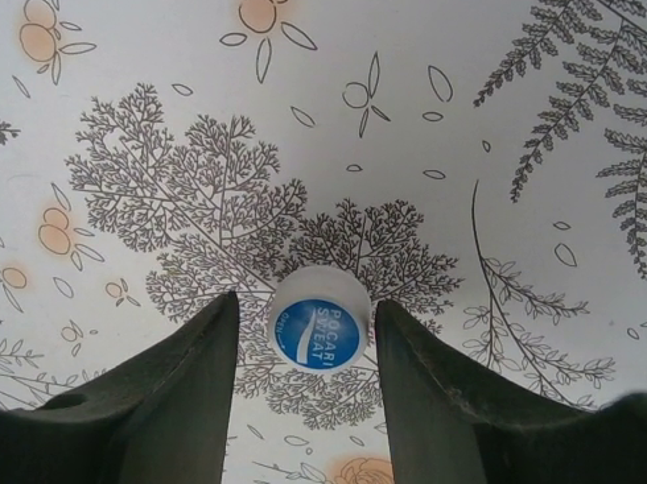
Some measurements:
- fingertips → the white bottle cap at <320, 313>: 0.3 in.
